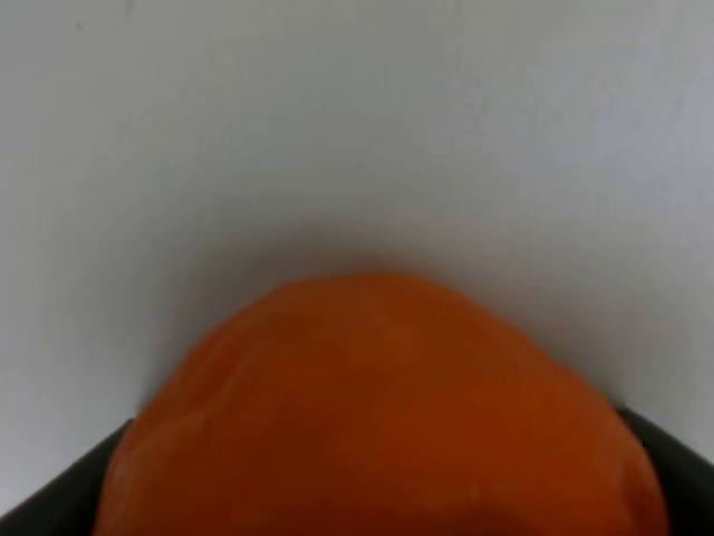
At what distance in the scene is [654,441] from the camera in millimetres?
104

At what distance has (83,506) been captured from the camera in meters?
0.091

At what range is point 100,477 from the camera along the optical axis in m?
0.098

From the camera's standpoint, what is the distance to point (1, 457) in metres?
0.118

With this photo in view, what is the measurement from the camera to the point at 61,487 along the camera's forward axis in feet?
0.311

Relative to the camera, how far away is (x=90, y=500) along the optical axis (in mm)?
93
